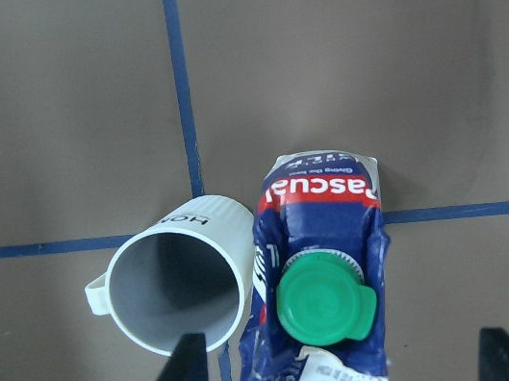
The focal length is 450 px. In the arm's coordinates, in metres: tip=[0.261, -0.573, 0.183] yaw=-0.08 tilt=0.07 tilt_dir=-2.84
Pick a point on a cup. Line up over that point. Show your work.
Cup: pixel (177, 279)
Where the gripper would land: (339, 340)
Offset right in the picture ≈ -0.123 m
Offset up in the picture ≈ -0.042 m (measured parallel to the ground, though from here the point appears above the landing spot)
Picture right, in the arm's axes = (cos(yaw), sin(yaw)) = (cos(-0.08), sin(-0.08)) = (0.997, -0.080)
Picture up, in the arm's axes = (-sin(yaw), cos(yaw)) = (0.080, 0.997)
Move = offset right * picture right + offset up * picture up = -0.123 * (0.997, -0.080) + (-0.042) * (0.080, 0.997) = (-0.126, -0.032) m
Goal = tip + move = (0.261, -0.573) + (-0.126, -0.032) = (0.135, -0.605) m
Length of the move = sqrt((-0.126)^2 + (-0.032)^2) = 0.130 m
Already lined up (within 0.02 m)? 0.130 >= 0.02, so no
